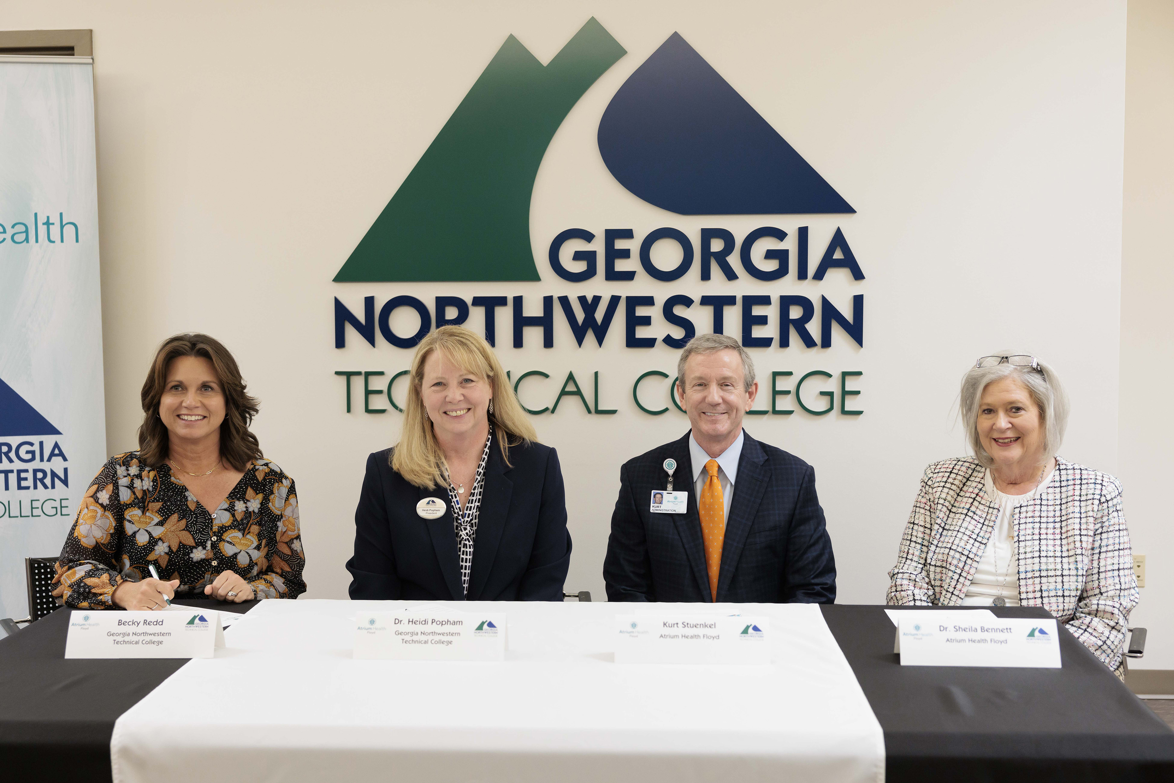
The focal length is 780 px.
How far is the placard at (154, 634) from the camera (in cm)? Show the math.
Opposite edges: (67, 633), (223, 633)
Actual span: about 30.9 cm
Span in pixels = 223 - 67 = 156 px
Distance = focal length * actual span / span in pixels = 780 * 30.9 / 156 = 154.5 cm
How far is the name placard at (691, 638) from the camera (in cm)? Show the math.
Opposite edges: (615, 638), (768, 638)
Actual span: about 29.0 cm
Span in pixels = 768 - 615 = 153 px
Distance = focal length * actual span / span in pixels = 780 * 29.0 / 153 = 147.8 cm
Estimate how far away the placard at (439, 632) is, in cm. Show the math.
Opposite edges: (355, 635), (505, 636)
Actual span: about 29.3 cm
Span in pixels = sqrt((505 - 355)^2 + (636 - 635)^2) = 150 px
Distance = focal length * actual span / span in pixels = 780 * 29.3 / 150 = 152.4 cm
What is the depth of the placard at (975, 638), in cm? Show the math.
Opposite edges: (896, 636), (1058, 639)
Actual span: about 31.3 cm
Span in pixels = sqrt((1058 - 896)^2 + (639 - 636)^2) = 162 px
Distance = focal length * actual span / span in pixels = 780 * 31.3 / 162 = 150.7 cm
